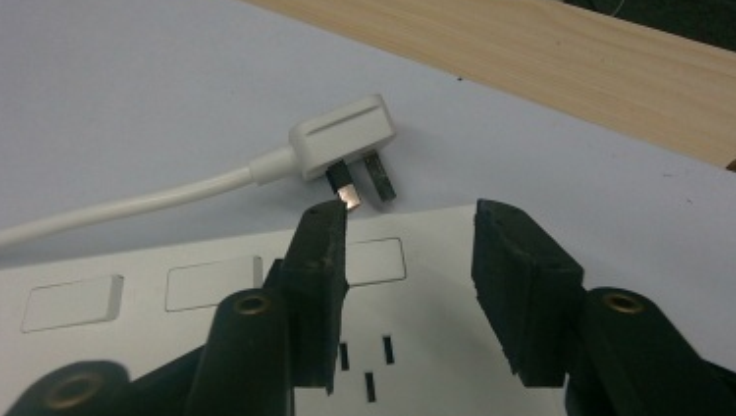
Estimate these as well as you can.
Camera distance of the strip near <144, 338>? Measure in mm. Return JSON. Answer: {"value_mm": 125}
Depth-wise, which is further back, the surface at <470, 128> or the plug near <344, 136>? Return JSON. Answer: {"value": "surface at <470, 128>"}
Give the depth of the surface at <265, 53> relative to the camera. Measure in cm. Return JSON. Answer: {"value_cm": 21.3}
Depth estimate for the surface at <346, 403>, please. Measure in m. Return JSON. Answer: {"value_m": 0.114}
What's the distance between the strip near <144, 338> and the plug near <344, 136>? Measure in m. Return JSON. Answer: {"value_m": 0.087}
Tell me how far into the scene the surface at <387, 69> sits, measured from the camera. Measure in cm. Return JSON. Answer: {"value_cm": 20.2}
